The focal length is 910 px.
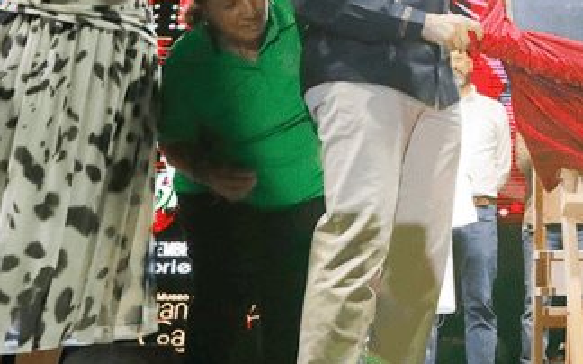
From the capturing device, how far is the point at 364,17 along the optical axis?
7.04 feet

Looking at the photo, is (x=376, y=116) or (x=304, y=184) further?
(x=304, y=184)

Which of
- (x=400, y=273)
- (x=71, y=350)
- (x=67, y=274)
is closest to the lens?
(x=67, y=274)

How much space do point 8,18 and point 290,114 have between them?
814 millimetres

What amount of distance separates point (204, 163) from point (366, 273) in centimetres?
60

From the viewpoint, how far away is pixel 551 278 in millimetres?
2693

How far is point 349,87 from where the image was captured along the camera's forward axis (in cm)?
219

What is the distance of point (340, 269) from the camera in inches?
84.6

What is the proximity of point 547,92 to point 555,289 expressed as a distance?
705mm

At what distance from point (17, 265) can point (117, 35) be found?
55 centimetres

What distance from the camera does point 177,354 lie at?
6.34 metres

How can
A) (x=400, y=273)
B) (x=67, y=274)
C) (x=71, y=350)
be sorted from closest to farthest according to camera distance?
(x=67, y=274) < (x=400, y=273) < (x=71, y=350)

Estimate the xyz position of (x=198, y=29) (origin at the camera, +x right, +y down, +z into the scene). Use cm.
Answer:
(-26, -43, 257)

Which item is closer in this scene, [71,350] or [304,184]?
[304,184]

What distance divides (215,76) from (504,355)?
13.4 feet

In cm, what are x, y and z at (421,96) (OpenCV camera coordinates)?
(33, -21, 225)

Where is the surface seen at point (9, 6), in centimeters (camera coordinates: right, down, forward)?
(-63, -40, 212)

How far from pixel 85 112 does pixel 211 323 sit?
0.81 meters

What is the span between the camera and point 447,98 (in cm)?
233

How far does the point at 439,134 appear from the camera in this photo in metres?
2.36

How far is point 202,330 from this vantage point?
2.61 meters

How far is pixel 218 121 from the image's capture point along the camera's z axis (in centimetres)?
252

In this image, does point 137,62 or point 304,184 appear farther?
point 304,184
